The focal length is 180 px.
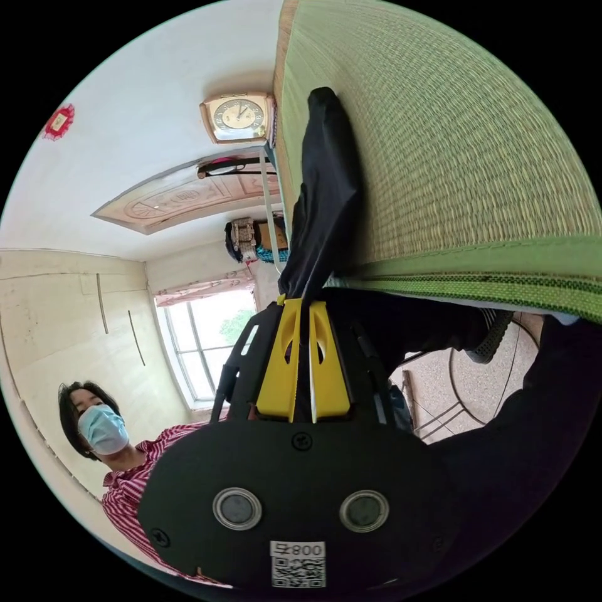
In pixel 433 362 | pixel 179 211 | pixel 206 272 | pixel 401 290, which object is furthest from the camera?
pixel 206 272

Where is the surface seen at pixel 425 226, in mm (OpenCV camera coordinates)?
(93, -62, 111)

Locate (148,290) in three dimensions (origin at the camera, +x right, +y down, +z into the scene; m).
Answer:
(-3.350, -0.339, 2.883)

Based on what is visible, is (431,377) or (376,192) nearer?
(376,192)

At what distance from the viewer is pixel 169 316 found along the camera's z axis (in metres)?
3.318

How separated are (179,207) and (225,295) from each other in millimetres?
1962

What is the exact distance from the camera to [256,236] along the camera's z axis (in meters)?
2.411

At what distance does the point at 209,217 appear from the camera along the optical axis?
2.027 meters

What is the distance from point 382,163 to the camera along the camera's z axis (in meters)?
0.137

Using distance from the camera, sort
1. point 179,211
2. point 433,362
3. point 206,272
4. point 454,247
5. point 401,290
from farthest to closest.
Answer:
point 206,272 → point 179,211 → point 433,362 → point 401,290 → point 454,247

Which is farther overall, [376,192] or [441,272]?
[376,192]

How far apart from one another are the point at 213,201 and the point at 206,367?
11.421ft

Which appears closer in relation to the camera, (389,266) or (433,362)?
(389,266)

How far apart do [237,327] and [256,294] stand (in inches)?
34.18

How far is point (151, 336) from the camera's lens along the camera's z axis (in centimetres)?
289.3

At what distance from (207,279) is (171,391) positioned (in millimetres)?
2828

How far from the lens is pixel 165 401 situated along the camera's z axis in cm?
287.6

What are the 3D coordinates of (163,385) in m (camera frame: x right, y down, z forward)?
(-3.172, 1.757, 2.963)

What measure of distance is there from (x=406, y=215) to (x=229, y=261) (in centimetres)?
335.9

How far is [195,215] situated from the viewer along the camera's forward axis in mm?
1907

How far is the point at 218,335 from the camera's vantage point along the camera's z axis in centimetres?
351.4

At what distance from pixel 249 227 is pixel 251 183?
2.458 ft

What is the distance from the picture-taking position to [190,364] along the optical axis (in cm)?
360.7
